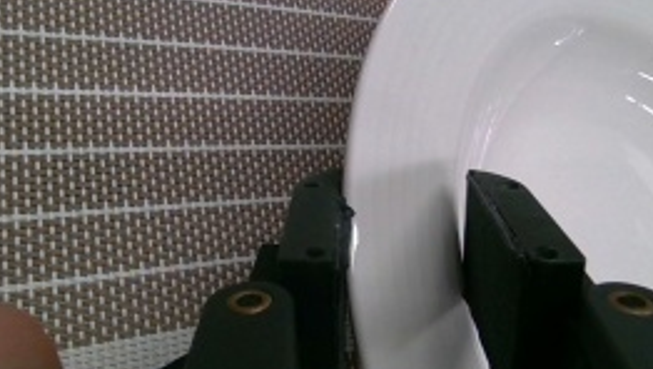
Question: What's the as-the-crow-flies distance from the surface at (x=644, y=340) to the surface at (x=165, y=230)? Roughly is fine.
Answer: approximately 0.09 metres

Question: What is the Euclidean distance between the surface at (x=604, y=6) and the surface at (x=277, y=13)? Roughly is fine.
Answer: approximately 0.10 metres

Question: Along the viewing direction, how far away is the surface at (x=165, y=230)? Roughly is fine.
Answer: approximately 0.11 metres

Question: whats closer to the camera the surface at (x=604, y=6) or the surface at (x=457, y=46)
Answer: the surface at (x=457, y=46)

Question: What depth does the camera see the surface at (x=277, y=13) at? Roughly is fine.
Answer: approximately 0.14 metres

